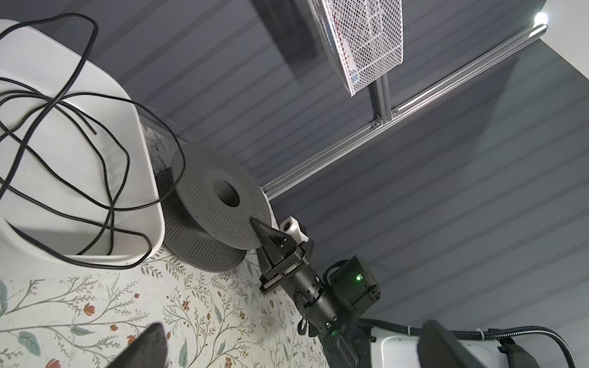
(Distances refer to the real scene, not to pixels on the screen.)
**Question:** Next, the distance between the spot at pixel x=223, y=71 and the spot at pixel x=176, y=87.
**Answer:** 3.6 in or so.

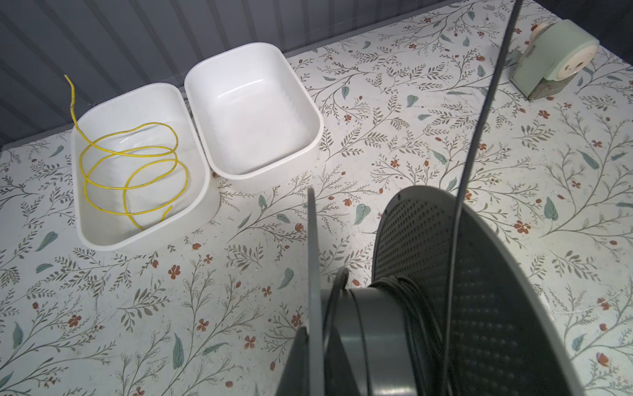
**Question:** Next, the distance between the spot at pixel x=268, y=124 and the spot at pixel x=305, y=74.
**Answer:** 5.3 in or so.

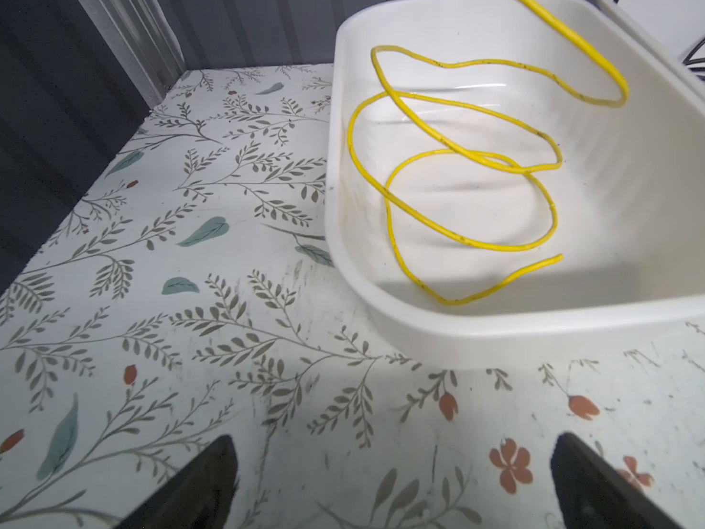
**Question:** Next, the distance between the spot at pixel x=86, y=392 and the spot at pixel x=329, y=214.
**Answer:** 5.9 in or so.

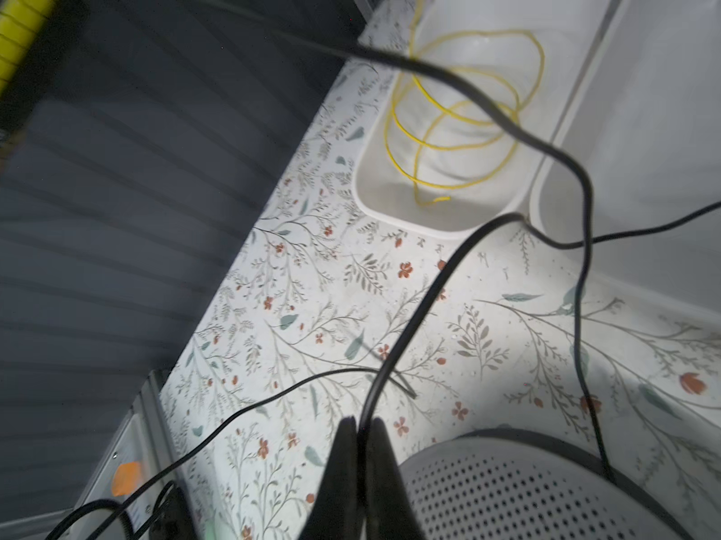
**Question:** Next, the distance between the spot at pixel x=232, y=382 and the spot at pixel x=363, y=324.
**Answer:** 8.5 in or so.

